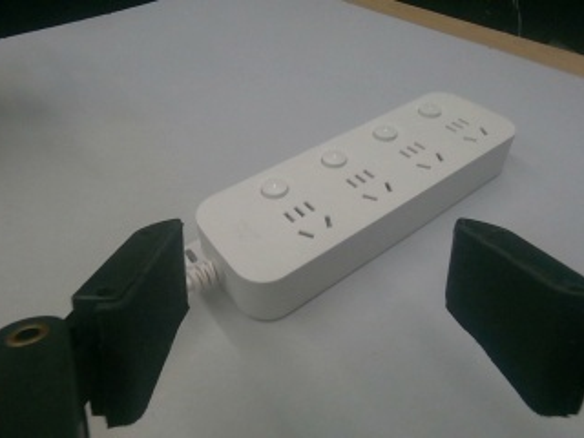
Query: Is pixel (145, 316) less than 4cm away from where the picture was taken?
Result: No.
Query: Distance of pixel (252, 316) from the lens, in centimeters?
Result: Around 19.0cm.
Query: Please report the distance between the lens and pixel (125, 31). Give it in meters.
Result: Around 0.464m.
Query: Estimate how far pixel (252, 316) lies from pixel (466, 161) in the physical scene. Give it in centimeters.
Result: 14.6cm
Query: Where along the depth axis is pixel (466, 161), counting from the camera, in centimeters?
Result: It's about 22.8cm away.
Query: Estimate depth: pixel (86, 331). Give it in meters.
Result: I'd estimate 0.065m.
